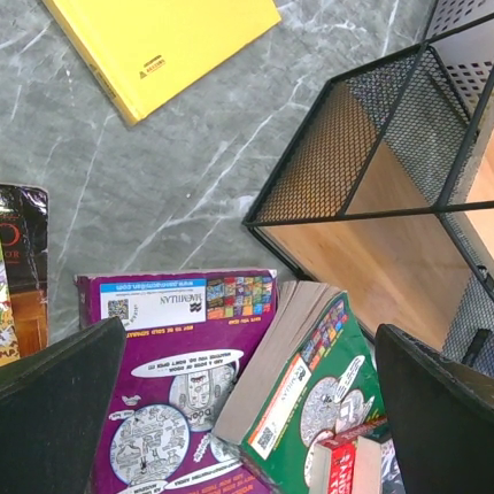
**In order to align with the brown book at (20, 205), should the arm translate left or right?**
left

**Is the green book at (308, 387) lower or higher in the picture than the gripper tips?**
lower

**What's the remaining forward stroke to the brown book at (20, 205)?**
9.2 cm

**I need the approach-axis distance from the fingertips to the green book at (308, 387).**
6.2 cm

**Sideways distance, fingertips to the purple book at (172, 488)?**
left by 5.3 cm

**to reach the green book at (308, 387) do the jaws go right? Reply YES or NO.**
YES

